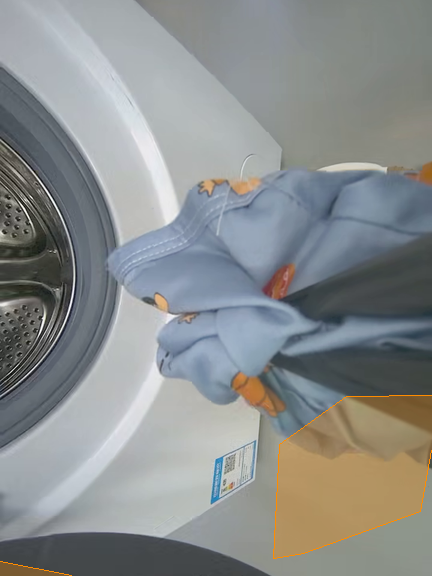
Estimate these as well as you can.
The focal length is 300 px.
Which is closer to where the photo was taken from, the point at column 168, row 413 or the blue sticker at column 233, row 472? The point at column 168, row 413
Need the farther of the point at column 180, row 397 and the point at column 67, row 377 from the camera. The point at column 180, row 397
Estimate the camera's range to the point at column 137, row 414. 29.7 centimeters
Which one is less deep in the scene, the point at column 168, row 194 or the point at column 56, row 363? The point at column 56, row 363
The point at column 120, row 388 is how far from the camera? 29.8 centimeters
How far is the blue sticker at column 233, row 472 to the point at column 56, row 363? 31.4 centimeters
